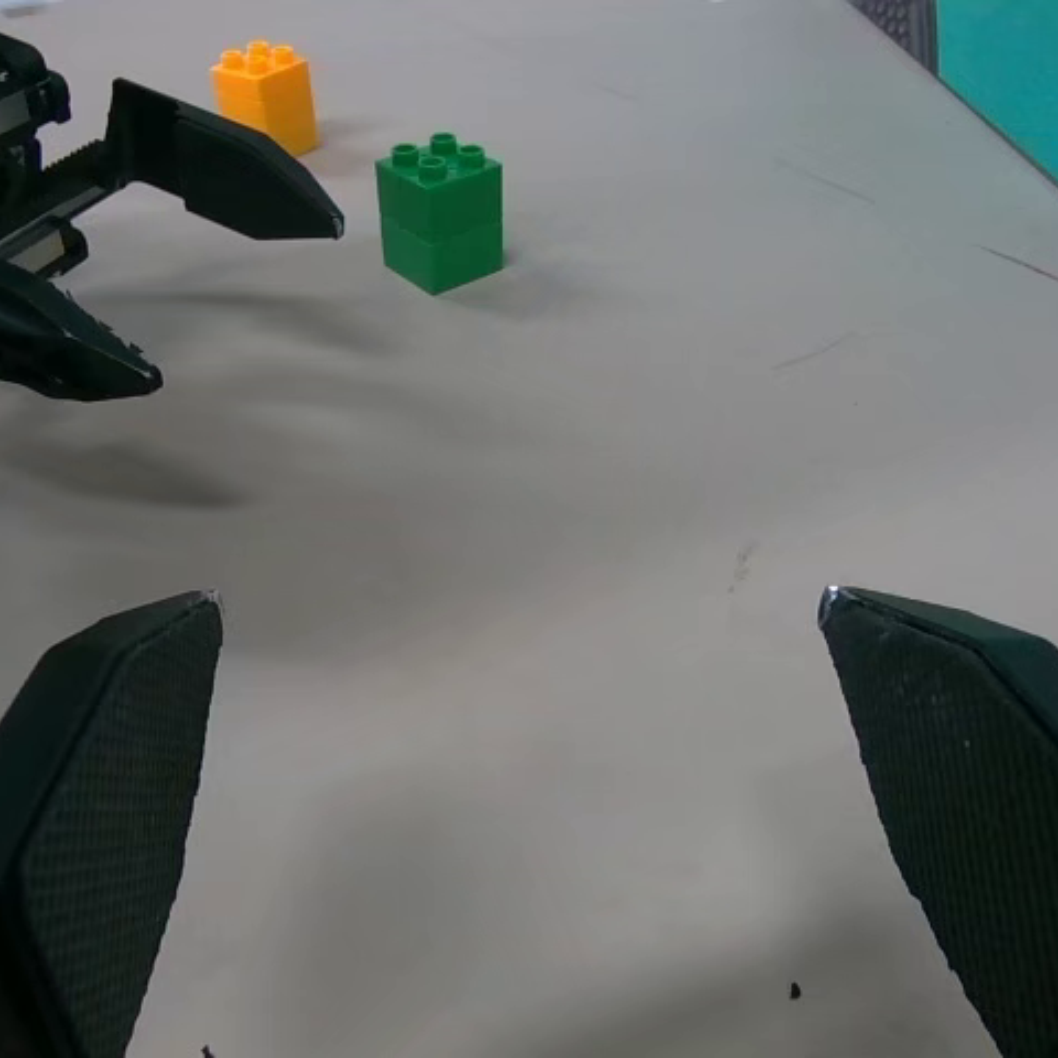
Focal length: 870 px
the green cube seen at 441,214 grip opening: 4.1 centimetres.
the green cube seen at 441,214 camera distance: 27.4 centimetres.
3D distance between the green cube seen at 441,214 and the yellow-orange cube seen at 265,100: 13.2 centimetres.
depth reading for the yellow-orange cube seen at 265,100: 35.4 centimetres.
